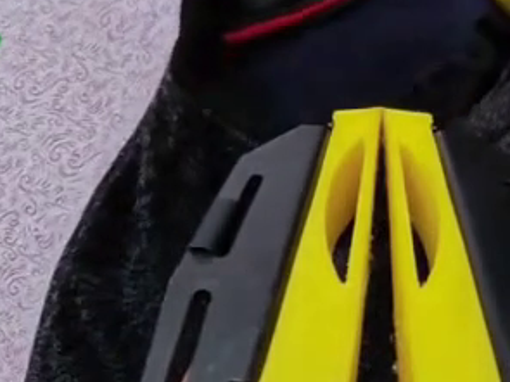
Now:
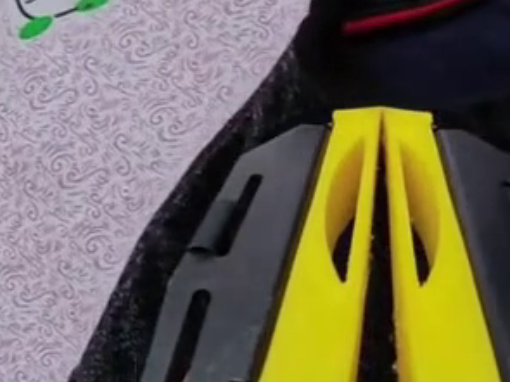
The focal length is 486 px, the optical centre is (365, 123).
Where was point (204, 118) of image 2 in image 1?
[102, 149]
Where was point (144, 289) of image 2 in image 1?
[63, 326]
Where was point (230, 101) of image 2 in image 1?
[122, 128]
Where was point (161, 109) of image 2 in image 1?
[59, 145]
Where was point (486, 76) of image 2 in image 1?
[377, 70]
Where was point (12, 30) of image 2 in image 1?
out of view
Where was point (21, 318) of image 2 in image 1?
out of view
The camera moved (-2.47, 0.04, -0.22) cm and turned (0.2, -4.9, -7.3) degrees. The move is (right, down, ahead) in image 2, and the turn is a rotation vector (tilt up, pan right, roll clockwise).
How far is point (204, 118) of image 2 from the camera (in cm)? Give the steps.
Match in image 1: (102, 149)
Lens distortion: too large to triangulate
Depth ≈ 18.0 cm
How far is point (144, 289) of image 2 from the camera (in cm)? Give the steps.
Match in image 1: (63, 326)
Lens distortion: too large to triangulate
Depth ≈ 15.6 cm
